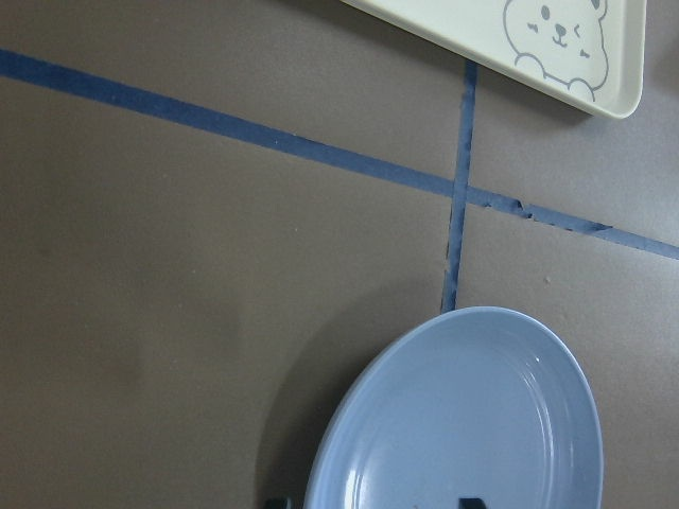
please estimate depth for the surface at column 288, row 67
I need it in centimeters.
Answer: ~23.2 centimetres.
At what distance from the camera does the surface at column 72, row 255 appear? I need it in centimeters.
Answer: ~18.8 centimetres.
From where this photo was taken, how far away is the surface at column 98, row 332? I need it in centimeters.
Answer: ~19.2 centimetres.
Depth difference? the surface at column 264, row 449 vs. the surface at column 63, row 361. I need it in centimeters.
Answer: ~3.7 centimetres.
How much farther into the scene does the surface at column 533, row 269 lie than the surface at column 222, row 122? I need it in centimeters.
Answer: ~9.1 centimetres.
